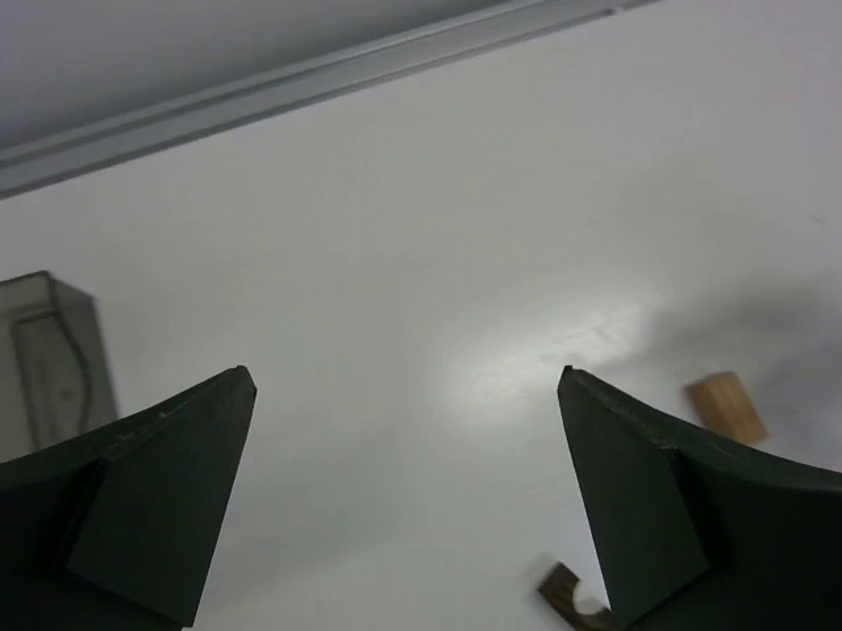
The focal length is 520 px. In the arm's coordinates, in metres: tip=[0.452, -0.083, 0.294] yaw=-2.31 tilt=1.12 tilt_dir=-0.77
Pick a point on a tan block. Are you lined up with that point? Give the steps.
Tan block: pixel (720, 400)
Spot straight below the gripper: (400, 423)
Gap right in the image ≈ 0.260 m
Gap up in the image ≈ 0.013 m
Image right, in the arm's axes = (cos(yaw), sin(yaw)) = (cos(-2.31), sin(-2.31)) = (-0.674, -0.739)
Image up, in the arm's axes = (-sin(yaw), cos(yaw)) = (0.739, -0.674)
Move = gap right * image right + gap up * image up = 0.260 * (-0.674, -0.739) + 0.013 * (0.739, -0.674) = (-0.166, -0.201) m
Goal = tip + move = (0.452, -0.083) + (-0.166, -0.201) = (0.286, -0.284) m
Distance to move = sqrt((-0.166)^2 + (-0.201)^2) = 0.261 m
Lined up (within 0.02 m)? 0.261 >= 0.02, so no
